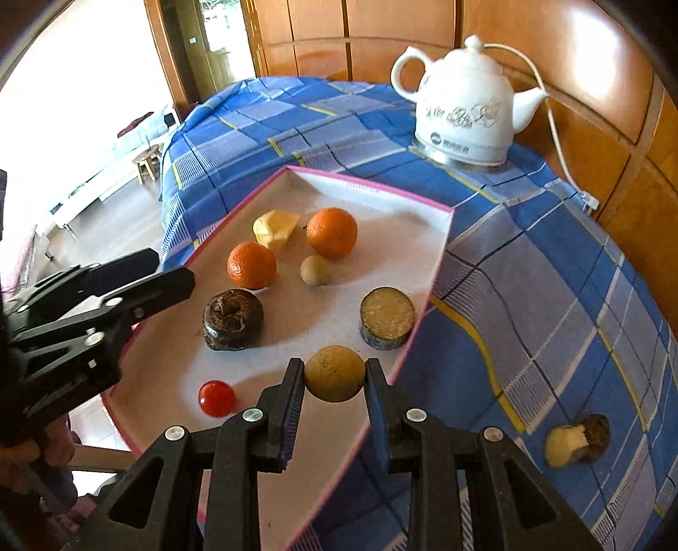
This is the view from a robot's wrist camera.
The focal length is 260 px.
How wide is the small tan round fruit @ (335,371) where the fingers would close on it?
The real-world width of the small tan round fruit @ (335,371) is close to 0.026 meters.
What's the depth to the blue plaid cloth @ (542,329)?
From the lens, the blue plaid cloth @ (542,329) is about 0.172 meters away.
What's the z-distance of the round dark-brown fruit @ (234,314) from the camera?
From the lens, the round dark-brown fruit @ (234,314) is about 0.171 meters away.
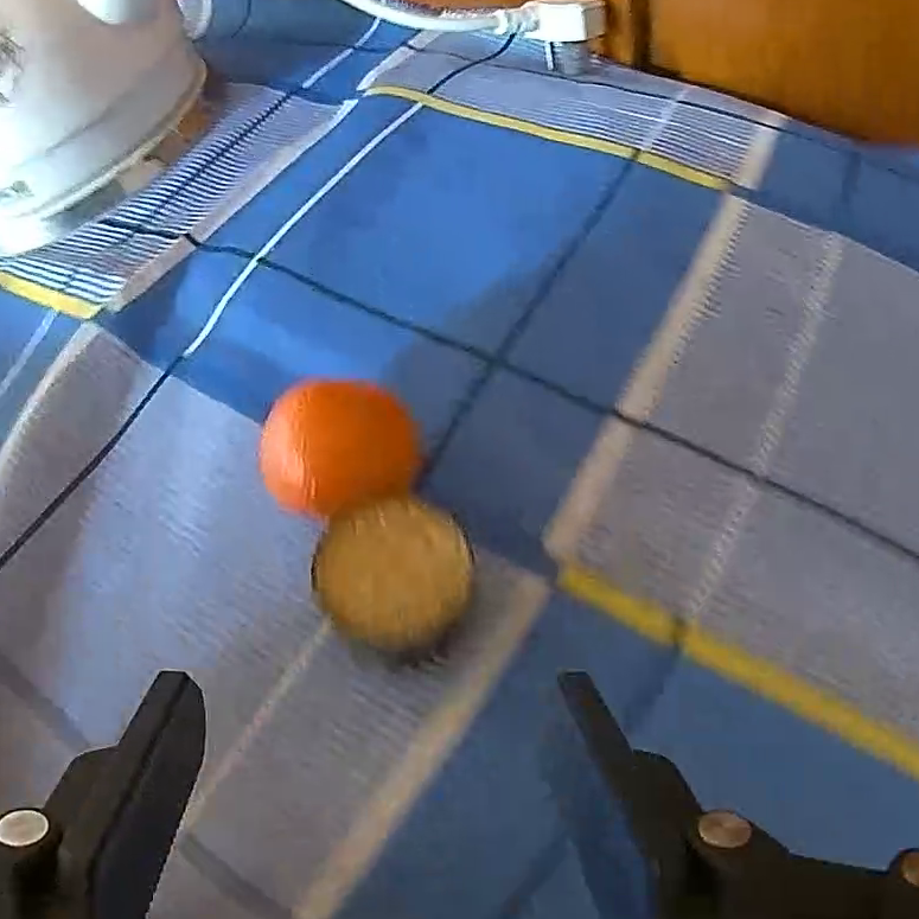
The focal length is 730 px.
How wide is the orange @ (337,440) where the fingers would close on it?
The real-world width of the orange @ (337,440) is close to 0.039 meters.
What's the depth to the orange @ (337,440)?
From the lens, the orange @ (337,440) is about 0.169 meters away.
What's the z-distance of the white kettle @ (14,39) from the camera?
From the lens, the white kettle @ (14,39) is about 0.219 meters away.
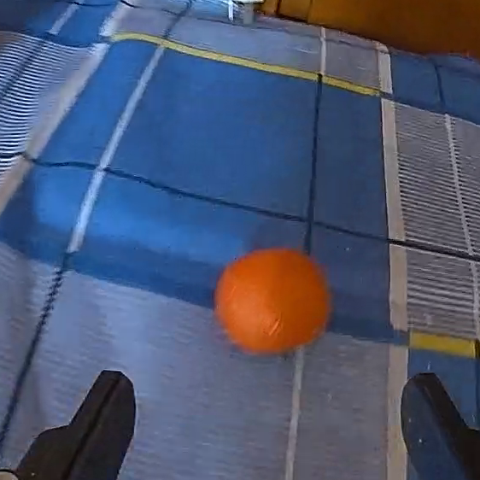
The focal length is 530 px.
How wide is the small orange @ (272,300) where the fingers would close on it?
The real-world width of the small orange @ (272,300) is close to 0.038 meters.
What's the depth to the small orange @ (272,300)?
From the lens, the small orange @ (272,300) is about 0.169 meters away.
